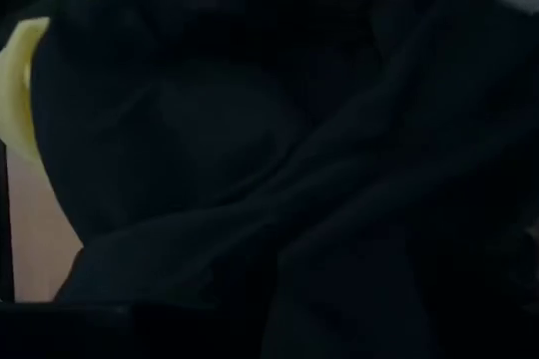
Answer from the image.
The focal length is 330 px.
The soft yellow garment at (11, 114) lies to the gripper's left.
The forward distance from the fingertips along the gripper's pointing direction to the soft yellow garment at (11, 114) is 11.1 cm.
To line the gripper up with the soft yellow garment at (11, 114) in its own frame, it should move 20.3 cm left and 2.4 cm up.
